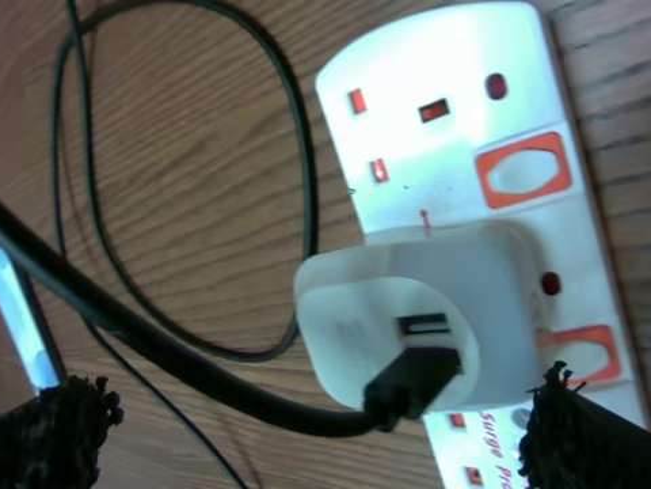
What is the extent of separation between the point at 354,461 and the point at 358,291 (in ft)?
0.468

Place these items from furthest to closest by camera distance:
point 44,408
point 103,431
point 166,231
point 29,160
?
point 29,160 → point 166,231 → point 103,431 → point 44,408

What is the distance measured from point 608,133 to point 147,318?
271 mm

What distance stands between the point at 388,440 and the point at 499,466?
6.8 centimetres

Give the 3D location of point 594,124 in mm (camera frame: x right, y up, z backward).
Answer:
(76, 34, -124)

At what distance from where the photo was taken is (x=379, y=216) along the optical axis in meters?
0.142

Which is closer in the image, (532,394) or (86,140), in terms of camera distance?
(532,394)

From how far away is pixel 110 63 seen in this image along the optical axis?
9.31 inches

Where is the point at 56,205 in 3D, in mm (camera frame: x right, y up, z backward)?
(-183, 26, -296)

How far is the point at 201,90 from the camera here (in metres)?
0.205

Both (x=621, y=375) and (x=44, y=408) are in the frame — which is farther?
(x=621, y=375)

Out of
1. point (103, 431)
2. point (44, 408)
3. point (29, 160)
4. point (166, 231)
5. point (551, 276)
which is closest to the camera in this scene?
point (44, 408)

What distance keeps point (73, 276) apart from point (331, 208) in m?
0.127

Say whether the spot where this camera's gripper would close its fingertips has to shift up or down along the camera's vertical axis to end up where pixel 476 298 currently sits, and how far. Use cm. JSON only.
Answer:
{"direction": "up", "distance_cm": 2.2}

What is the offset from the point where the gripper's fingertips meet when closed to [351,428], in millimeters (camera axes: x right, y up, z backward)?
(6, 0, 13)

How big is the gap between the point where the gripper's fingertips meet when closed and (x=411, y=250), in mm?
42

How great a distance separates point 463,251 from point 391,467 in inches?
5.76

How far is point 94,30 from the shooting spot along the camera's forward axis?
237 millimetres

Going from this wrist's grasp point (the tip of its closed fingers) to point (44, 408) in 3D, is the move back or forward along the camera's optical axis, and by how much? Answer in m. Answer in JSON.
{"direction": "back", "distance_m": 0.021}

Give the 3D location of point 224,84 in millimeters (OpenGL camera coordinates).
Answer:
(-45, 72, -196)

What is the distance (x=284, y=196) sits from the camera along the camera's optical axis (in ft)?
0.641

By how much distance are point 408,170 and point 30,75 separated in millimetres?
284

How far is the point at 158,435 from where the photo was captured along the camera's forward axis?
1.085 ft

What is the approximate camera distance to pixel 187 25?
199mm

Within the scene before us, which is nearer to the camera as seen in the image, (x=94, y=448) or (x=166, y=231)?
(x=94, y=448)

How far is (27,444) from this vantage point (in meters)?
0.069

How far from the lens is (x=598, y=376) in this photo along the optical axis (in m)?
0.122
